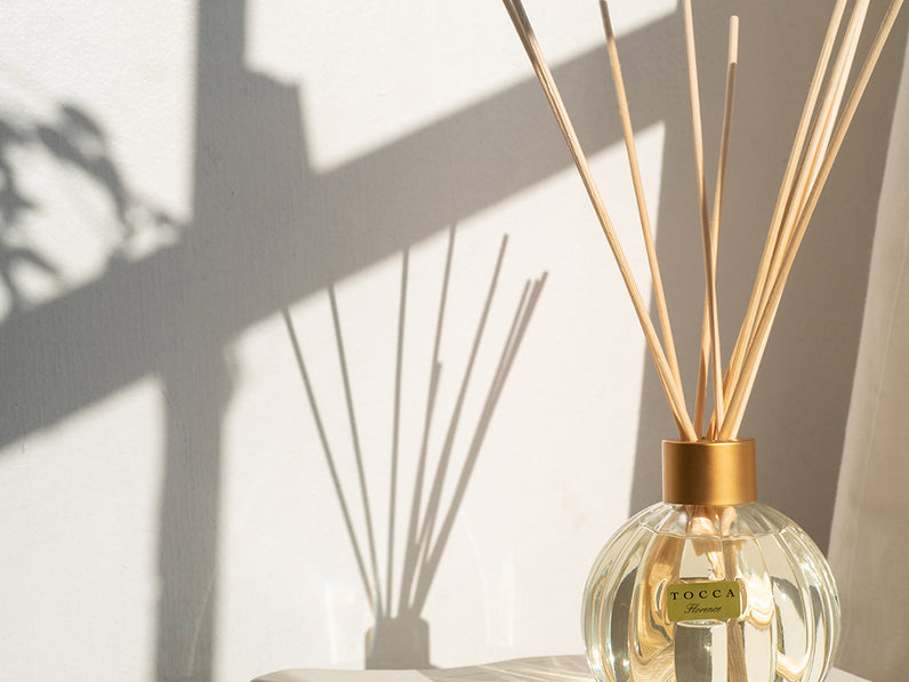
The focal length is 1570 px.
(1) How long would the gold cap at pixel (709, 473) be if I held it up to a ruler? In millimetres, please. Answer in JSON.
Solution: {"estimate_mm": 33}
